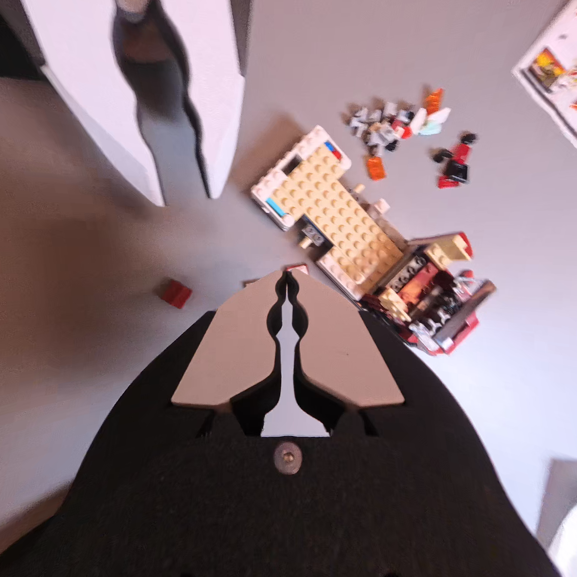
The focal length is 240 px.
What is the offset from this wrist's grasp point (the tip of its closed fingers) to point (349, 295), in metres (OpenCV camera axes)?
(0.047, 0.014, 0.042)

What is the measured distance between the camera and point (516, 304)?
21.5cm

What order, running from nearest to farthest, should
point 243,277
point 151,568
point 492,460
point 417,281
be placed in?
point 151,568
point 417,281
point 243,277
point 492,460

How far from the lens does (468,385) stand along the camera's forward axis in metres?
0.217

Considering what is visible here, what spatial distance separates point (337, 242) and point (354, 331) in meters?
0.099

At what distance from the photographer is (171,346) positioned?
8.0 centimetres

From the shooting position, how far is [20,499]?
0.180 metres

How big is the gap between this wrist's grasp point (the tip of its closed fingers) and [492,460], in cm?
26.9

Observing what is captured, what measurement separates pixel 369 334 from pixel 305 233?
0.107 m

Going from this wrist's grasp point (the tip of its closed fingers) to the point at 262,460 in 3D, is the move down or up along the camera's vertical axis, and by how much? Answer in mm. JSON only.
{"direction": "down", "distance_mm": 43}

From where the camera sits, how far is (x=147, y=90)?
0.166m

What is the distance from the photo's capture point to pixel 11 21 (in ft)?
0.255

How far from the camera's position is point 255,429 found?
0.636 ft

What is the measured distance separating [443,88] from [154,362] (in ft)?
0.880

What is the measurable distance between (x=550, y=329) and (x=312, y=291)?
0.258m

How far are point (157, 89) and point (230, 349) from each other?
194 mm

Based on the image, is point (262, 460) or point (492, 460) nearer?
point (262, 460)

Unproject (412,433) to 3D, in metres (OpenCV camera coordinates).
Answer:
(0.029, 0.034, 0.057)

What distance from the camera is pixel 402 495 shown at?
0.146 feet

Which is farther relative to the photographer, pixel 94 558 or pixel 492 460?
pixel 492 460

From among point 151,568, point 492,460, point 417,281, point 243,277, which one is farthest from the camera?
point 492,460

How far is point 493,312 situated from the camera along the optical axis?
8.39 inches

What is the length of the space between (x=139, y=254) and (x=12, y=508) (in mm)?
212

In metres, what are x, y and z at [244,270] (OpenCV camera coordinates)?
(-0.034, -0.014, 0.185)

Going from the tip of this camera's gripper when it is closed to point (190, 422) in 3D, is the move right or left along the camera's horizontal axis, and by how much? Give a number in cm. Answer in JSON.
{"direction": "left", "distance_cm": 2.4}

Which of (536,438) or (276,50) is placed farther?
(536,438)

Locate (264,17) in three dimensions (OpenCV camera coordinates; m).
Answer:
(-0.017, -0.190, 0.170)
